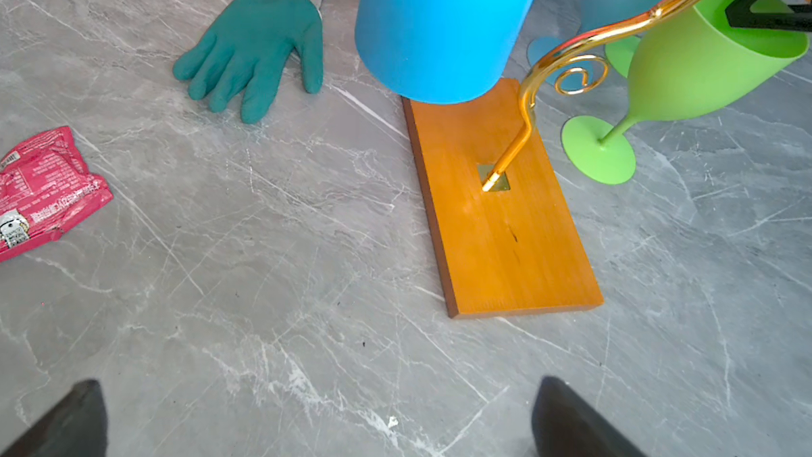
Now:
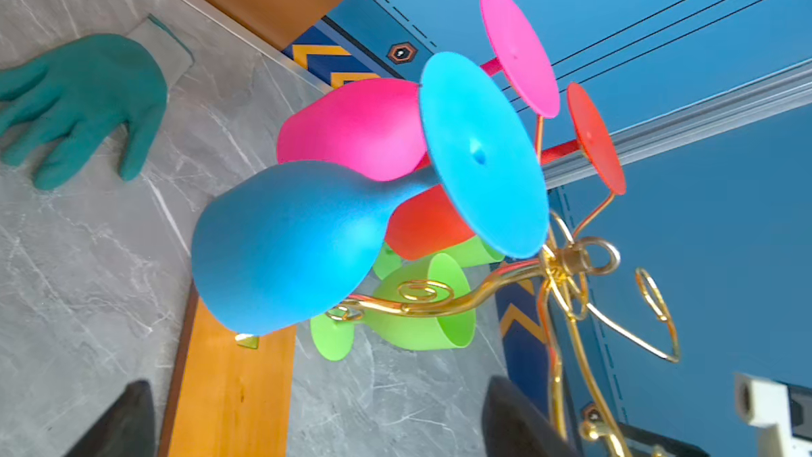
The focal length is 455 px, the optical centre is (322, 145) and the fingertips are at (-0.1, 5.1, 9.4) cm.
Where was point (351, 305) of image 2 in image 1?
[583, 58]
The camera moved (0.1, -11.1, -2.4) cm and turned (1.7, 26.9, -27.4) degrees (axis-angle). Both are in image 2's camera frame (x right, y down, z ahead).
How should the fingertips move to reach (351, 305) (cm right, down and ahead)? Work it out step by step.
In image 1: (583, 58)
Lens distortion: small, but non-square pixels can throw off triangulation
Estimated depth ≈ 33.6 cm
Right of the camera ≈ 2.2 cm
Down from the camera ≈ 11.1 cm
Offset = (right, down, depth) - fingertips = (2.2, 11.1, 33.6) - (-0.1, 5.1, 9.4) = (2.3, 6.0, 24.2) cm
Would closing now pinch that exact spot? no
